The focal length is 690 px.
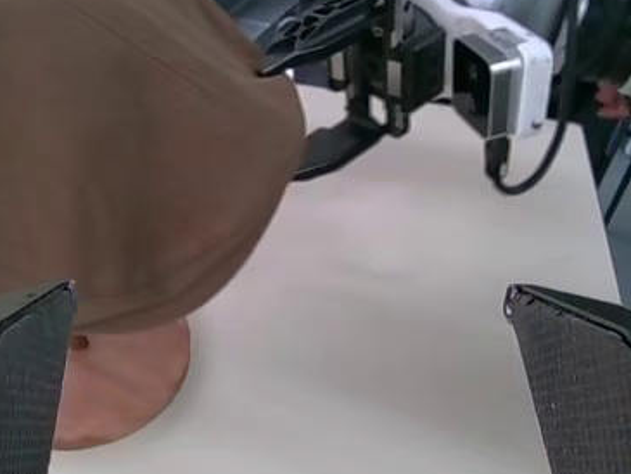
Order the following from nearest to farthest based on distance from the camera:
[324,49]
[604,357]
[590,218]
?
1. [604,357]
2. [324,49]
3. [590,218]

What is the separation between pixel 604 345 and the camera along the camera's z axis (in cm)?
8.5

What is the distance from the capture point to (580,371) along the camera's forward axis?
0.293ft

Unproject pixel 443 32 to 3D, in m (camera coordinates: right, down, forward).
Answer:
(0.058, -0.095, 0.328)

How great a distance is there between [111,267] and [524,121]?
189mm

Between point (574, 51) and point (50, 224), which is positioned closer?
point (50, 224)

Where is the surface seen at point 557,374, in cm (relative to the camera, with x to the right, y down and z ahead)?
(3.2, 1.9, 9.5)

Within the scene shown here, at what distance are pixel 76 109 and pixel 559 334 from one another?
19.1 centimetres

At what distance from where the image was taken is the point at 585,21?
1.249 ft

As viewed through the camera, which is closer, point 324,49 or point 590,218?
point 324,49

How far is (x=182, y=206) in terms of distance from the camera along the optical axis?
263mm

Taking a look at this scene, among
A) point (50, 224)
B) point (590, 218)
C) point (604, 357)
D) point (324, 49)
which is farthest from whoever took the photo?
point (590, 218)

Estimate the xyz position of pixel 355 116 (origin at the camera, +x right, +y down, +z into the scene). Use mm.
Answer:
(21, -68, 392)

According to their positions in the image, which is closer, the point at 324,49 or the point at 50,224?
the point at 50,224

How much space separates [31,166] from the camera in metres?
0.229

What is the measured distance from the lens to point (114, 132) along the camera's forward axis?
0.795 ft

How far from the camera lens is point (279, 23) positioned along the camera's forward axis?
13.73 inches

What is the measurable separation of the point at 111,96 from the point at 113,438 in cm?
21.6

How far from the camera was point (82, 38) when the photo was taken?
0.234m

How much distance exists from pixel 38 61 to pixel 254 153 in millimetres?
92

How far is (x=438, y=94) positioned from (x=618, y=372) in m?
0.273

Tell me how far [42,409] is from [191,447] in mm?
310

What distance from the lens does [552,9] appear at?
37.6 centimetres
